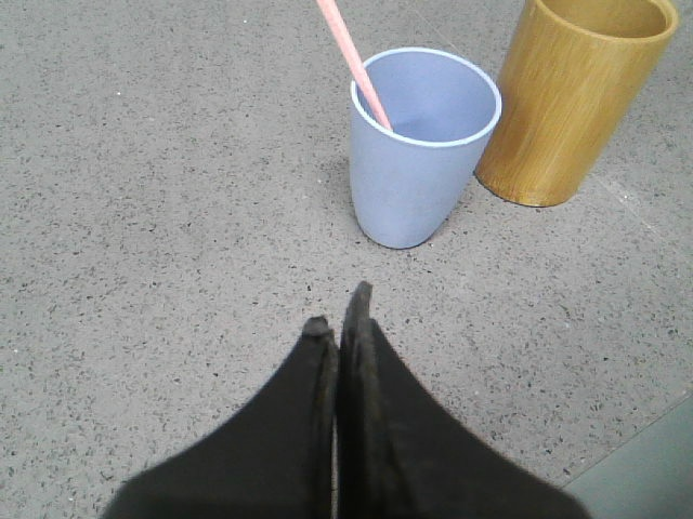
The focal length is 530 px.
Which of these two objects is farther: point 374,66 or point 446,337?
point 446,337

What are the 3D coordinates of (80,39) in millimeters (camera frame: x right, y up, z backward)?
(-227, 167, -456)

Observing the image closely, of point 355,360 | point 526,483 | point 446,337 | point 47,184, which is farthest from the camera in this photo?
point 47,184

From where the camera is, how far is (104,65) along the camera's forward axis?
438mm

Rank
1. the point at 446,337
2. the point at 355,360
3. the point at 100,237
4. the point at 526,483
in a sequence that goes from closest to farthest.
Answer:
1. the point at 526,483
2. the point at 355,360
3. the point at 446,337
4. the point at 100,237

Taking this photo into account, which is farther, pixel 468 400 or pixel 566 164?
pixel 566 164

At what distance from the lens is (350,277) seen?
0.330 m

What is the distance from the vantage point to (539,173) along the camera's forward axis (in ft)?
1.151

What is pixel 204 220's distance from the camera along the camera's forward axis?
1.146ft

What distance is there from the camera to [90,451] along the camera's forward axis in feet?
0.853

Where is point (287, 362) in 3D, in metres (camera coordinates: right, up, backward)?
(-0.011, -0.023, -0.094)

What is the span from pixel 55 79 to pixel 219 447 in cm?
44.3

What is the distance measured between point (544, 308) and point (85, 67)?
0.394 metres

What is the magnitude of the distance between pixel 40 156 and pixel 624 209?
0.413 metres

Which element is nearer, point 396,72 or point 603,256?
point 396,72

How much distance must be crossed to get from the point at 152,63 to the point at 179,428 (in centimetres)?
30.8

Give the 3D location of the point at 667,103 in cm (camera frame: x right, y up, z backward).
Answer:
(27.6, 11.4, -46.2)

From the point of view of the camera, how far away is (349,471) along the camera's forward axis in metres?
0.085

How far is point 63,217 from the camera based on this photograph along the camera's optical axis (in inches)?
13.48

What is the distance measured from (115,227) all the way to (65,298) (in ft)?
0.180

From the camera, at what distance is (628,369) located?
30.6 centimetres

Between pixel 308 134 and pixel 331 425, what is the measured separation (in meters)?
0.334

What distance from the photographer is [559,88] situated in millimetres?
302
